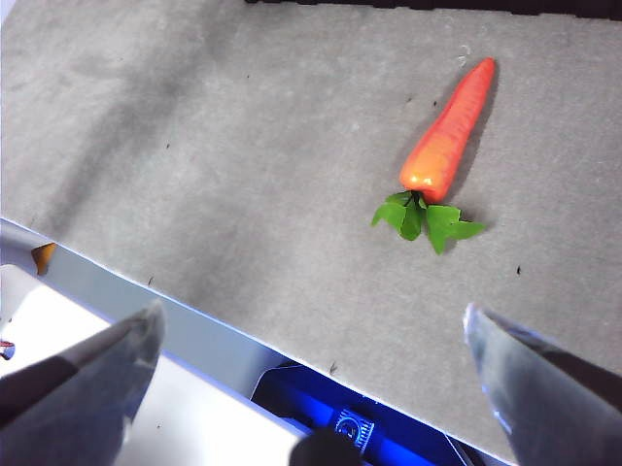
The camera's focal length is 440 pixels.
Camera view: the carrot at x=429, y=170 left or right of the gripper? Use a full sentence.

Relative to the end effector, the carrot at x=429, y=170 falls on the right.

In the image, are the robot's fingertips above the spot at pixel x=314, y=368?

Yes.

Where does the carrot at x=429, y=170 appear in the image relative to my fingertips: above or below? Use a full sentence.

In the image, the carrot at x=429, y=170 is above the fingertips.

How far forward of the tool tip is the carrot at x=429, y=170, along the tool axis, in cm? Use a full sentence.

Along the gripper's pointing direction, the carrot at x=429, y=170 lies ahead of the fingertips by 22.1 cm.

